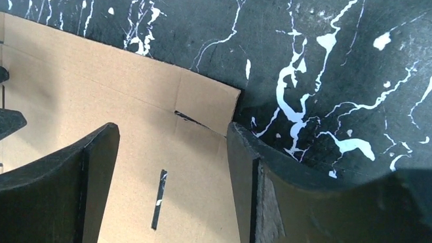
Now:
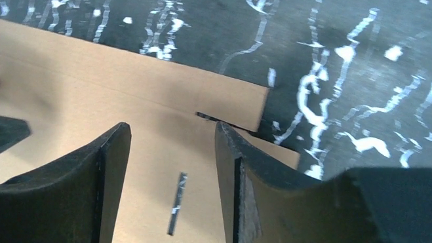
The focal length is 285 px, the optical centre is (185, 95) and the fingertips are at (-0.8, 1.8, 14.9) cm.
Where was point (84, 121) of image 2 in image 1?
[78, 113]
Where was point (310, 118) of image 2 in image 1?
[288, 114]
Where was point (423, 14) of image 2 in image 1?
out of view
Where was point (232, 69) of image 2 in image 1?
[208, 60]
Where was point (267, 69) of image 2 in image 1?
[244, 60]
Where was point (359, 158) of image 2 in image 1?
[341, 160]
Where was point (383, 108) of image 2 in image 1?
[371, 106]
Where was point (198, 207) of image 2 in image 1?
[178, 204]
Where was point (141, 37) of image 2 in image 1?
[124, 28]
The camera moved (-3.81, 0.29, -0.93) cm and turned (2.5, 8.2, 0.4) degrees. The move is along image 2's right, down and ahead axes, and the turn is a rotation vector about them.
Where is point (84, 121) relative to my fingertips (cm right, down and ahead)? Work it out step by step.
Match in image 1: (78, 113)
Lens distortion: small
Without the rotation = (78, 113) rotated by (-2.5, -8.2, -0.4) degrees = (28, 128)
Shift in x = 28 − 84 = -56 px
Pixels from centre = 28 − 185 = -157 px
Depth = (focal length × move right − pixels from centre × move ahead) ÷ shift = (285 × (-3.81) − (-157) × (-0.93)) ÷ (-56) = (-1085.85 − 146.01) ÷ (-56) = -1231.86 ÷ (-56) = 22.0 cm
Right of the camera = (x − centre x) × depth ÷ focal length = (84 − 185) × 22.0 ÷ 285 = -7.8 cm
Down from the camera = (y − centre y) × depth ÷ focal length = (121 − 95) × 22.0 ÷ 285 = 2.0 cm
Offset = (right, down, depth) − fingertips = (-7.8, 2.0, 22.0) − (-0.8, 1.8, 14.9) = (-7.0, 0.2, 7.1) cm
Would closing now pinch that exact spot? no
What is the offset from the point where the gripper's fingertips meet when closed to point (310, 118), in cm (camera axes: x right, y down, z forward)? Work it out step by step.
Match in image 1: (288, 114)
Lens distortion: small
Without the rotation = (288, 114) rotated by (-2.5, -8.2, -0.4) degrees = (244, 125)
Shift in x = 244 − 310 = -66 px
Pixels from centre = 244 − 185 = 59 px
Depth = (focal length × move right − pixels from centre × move ahead) ÷ shift = (285 × (-3.81) − 59 × (-0.93)) ÷ (-66) = (-1085.85 − (-54.87)) ÷ (-66) = -1030.98 ÷ (-66) = 15.6 cm
Right of the camera = (x − centre x) × depth ÷ focal length = (310 − 185) × 15.6 ÷ 285 = 6.8 cm
Down from the camera = (y − centre y) × depth ÷ focal length = (118 − 95) × 15.6 ÷ 285 = 1.3 cm
Offset = (right, down, depth) − fingertips = (6.8, 1.3, 15.6) − (-0.8, 1.8, 14.9) = (7.6, -0.5, 0.7) cm
Would closing now pinch that exact spot? no
